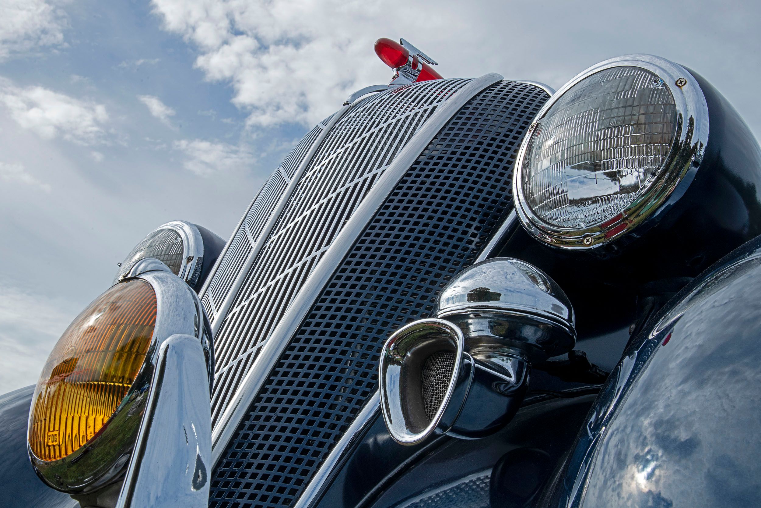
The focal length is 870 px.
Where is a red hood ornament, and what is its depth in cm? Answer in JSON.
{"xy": [405, 62], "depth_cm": 150.4}
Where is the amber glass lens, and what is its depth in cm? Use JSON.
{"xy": [91, 368], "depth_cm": 65.9}
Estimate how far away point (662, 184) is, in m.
0.710
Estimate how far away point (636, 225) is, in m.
0.726
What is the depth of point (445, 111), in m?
0.984
